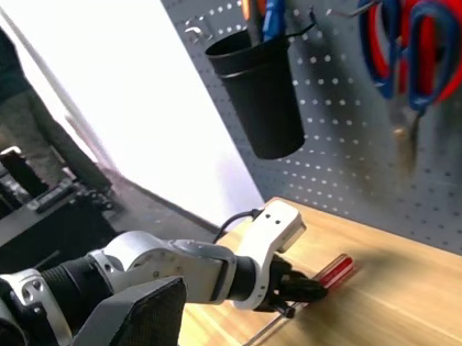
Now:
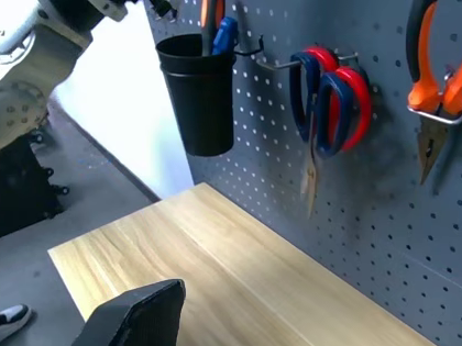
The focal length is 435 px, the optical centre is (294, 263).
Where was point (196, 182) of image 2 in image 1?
[266, 200]
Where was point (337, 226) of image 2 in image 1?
[443, 195]
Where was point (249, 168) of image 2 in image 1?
[322, 164]
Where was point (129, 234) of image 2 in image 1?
hidden
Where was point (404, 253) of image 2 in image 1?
out of view
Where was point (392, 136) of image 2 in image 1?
out of view
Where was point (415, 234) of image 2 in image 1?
out of view
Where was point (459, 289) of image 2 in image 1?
out of view
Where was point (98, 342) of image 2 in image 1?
on the gripper
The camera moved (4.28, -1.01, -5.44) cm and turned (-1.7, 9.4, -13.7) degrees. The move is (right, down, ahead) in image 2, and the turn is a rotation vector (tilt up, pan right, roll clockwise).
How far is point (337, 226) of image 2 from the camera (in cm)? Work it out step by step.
Match in image 1: (443, 195)
Lens distortion: small
Without the rotation = (443, 195) rotated by (1.7, -9.4, 13.7) degrees = (381, 213)
Parallax in x = 381 - 337 = 44 px
Pixels from centre = 381 - 294 = 87 px
Depth = (focal length * move right - pixels from centre * move ahead) / parallax = (435 * 4.28 - 87 * (-5.44)) / 44 = (1861.8 - (-473.28)) / 44 = 2335.08 / 44 = 53.1 cm
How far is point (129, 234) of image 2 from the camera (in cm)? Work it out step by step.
Match in image 1: hidden, so can't triangulate
Estimated depth ≈ 72.0 cm
